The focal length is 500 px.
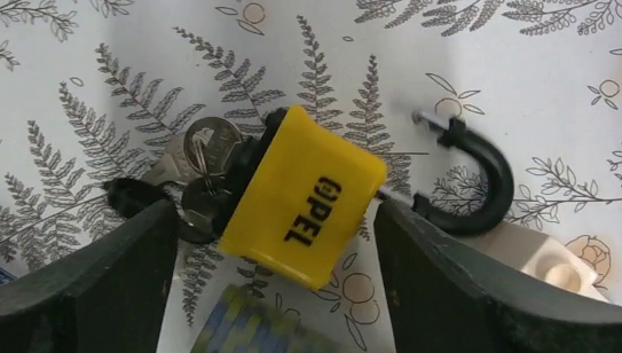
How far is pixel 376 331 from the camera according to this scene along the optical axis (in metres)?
0.168

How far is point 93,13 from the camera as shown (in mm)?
169

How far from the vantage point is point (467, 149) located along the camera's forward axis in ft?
0.539

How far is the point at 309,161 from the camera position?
0.439ft

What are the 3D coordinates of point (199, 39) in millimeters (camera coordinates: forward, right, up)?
(168, -39, 48)

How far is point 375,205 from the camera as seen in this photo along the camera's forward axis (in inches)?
6.56

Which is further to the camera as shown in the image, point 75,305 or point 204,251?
point 204,251

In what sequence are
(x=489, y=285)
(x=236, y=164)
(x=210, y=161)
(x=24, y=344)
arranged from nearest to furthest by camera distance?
(x=24, y=344) < (x=489, y=285) < (x=236, y=164) < (x=210, y=161)

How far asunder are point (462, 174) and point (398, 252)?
0.176 feet

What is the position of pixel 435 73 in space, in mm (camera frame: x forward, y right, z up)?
(167, 41, 34)

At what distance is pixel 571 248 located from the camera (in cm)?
16.6

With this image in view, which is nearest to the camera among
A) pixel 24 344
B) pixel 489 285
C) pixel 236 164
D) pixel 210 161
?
pixel 24 344

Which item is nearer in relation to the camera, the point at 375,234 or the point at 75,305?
the point at 75,305

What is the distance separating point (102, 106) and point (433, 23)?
11.8 centimetres

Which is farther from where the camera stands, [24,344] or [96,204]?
[96,204]

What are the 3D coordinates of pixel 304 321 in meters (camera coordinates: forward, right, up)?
(0.169, -0.003, -0.048)

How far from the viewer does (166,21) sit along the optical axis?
168 mm

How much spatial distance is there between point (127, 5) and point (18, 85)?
49 mm

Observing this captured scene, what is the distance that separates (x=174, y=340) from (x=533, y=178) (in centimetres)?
13.2

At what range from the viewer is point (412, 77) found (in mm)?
167

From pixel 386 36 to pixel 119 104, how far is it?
95 millimetres

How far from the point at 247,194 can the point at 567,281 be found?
84 mm

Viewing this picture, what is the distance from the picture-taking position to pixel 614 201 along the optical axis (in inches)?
6.55
